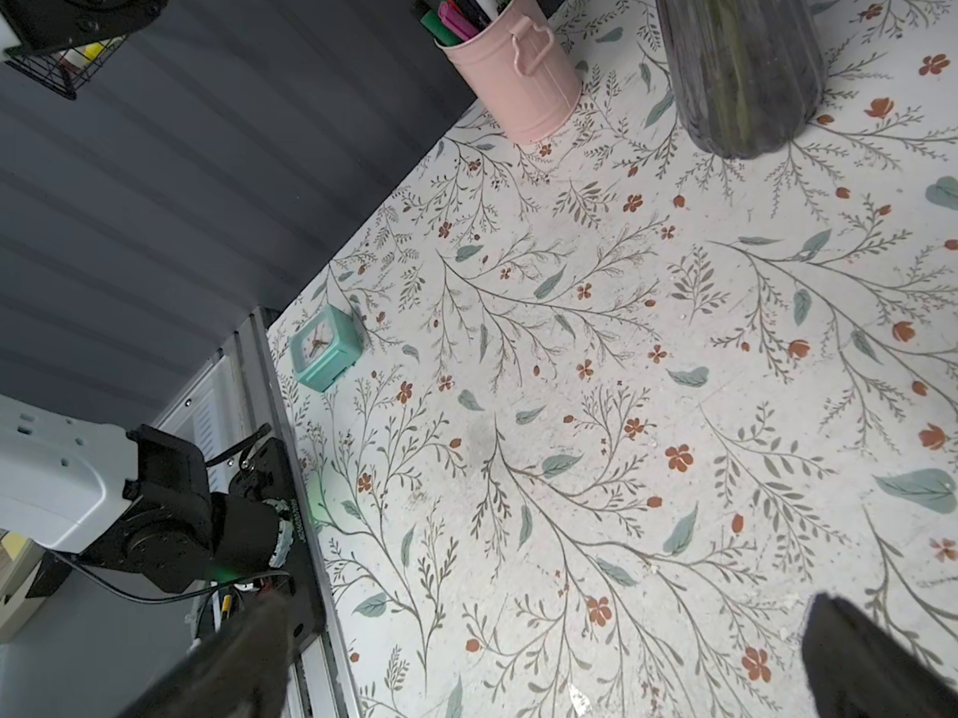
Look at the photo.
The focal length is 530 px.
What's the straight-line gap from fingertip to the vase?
32.5 centimeters
